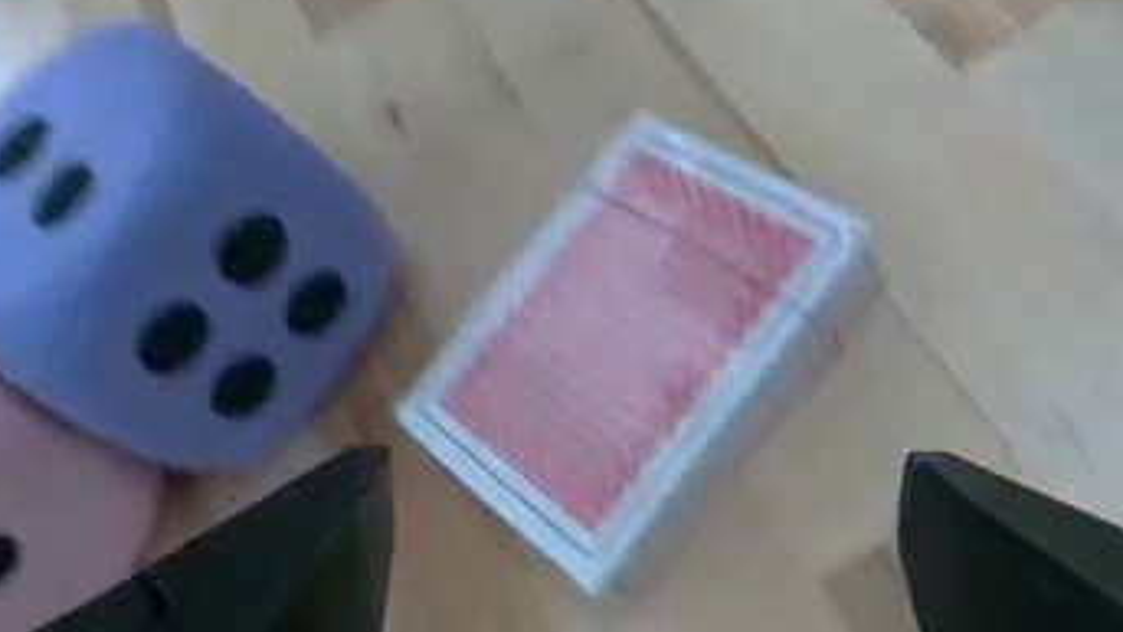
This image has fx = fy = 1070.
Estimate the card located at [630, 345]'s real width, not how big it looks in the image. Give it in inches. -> 3.7 inches
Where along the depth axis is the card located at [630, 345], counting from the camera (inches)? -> 9.0 inches
